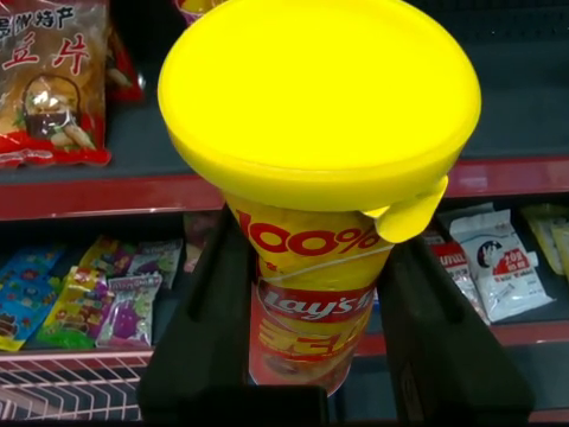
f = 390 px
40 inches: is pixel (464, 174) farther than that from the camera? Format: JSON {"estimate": false}
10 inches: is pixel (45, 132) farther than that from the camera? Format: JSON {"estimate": true}
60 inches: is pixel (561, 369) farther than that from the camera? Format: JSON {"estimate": false}
